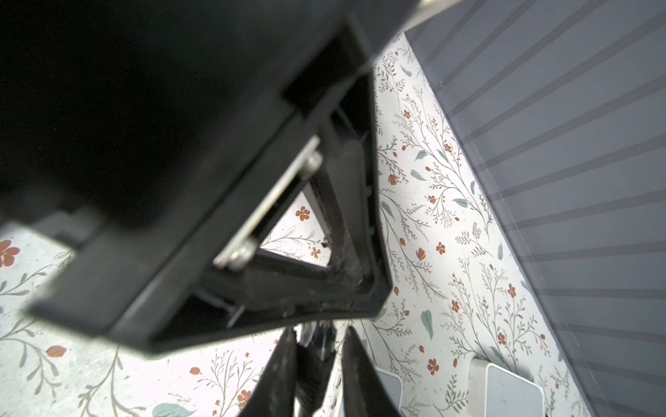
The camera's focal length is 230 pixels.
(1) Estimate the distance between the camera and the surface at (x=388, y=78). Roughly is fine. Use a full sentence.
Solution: The distance between the lens and the surface at (x=388, y=78) is 0.41 m.
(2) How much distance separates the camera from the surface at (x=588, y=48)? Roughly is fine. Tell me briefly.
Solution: The depth of the surface at (x=588, y=48) is 0.30 m.
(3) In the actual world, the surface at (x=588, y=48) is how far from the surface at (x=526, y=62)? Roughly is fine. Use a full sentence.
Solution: The direct distance between the surface at (x=588, y=48) and the surface at (x=526, y=62) works out to 0.06 m.
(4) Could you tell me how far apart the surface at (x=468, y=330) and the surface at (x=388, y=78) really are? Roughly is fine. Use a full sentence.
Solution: The segment joining the surface at (x=468, y=330) and the surface at (x=388, y=78) has a length of 0.39 m.
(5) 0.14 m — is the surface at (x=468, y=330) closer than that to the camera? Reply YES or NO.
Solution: NO.
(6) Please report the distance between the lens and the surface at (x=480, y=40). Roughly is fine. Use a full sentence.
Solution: The distance from the camera to the surface at (x=480, y=40) is 0.39 m.
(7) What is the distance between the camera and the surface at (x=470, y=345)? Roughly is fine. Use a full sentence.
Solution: Seen from the camera, the surface at (x=470, y=345) lies at a depth of 0.31 m.
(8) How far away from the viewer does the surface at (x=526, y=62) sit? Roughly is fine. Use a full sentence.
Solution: Along the camera's viewing axis, the surface at (x=526, y=62) is 0.35 m out.
